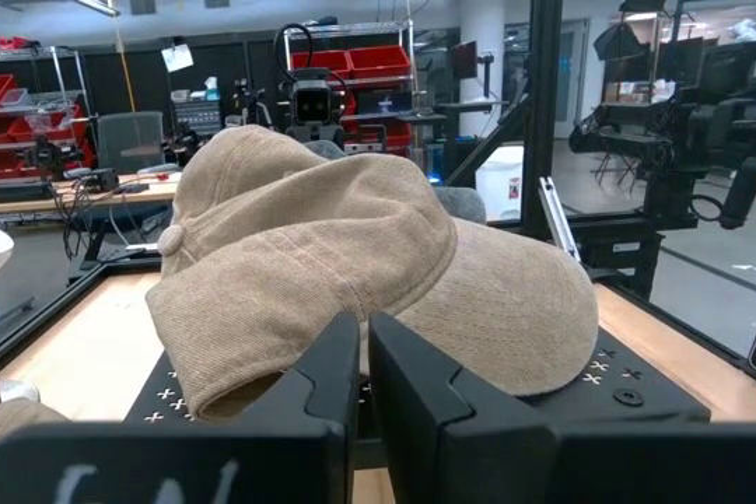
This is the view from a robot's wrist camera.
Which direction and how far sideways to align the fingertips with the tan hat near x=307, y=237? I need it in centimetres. Estimate: 1.7 centimetres to the left.
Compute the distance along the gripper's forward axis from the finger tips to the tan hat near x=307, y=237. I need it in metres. Still 0.066 metres.
